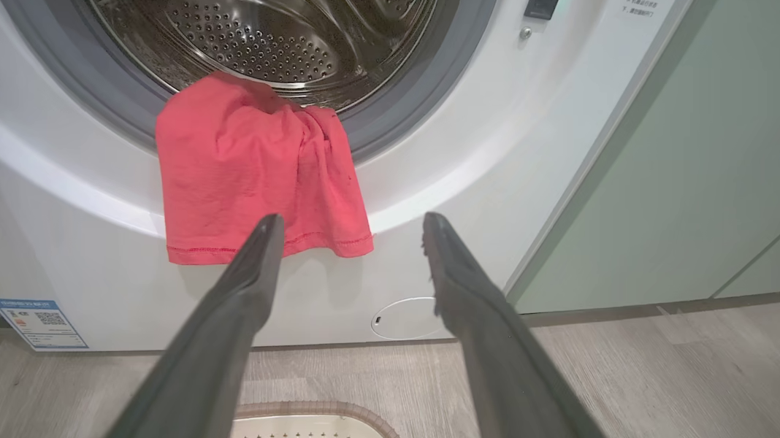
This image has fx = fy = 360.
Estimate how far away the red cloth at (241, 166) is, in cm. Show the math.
Real size ≈ 15.7 cm
Edge pixels: (160, 171), (352, 161)
Size in pixels = √((352 - 160)² + (171 - 161)²) = 192 px
Depth = focal length · real size / size in pixels = 360 · 15.7 / 192 = 29.4 cm
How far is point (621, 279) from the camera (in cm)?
50.6
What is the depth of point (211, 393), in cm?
6.3
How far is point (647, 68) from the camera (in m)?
0.292
